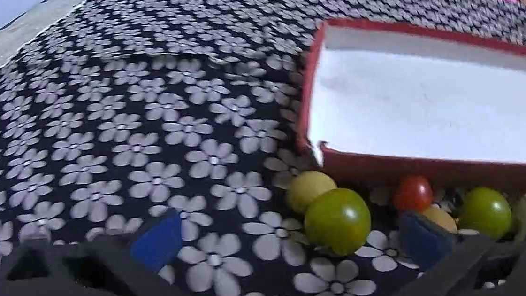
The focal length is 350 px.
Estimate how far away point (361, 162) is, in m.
0.199
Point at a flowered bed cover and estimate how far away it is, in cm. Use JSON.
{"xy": [160, 97], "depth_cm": 28.9}
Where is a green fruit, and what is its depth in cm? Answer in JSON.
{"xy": [337, 221], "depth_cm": 16.1}
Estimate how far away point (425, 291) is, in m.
0.065
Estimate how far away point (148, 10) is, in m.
0.476
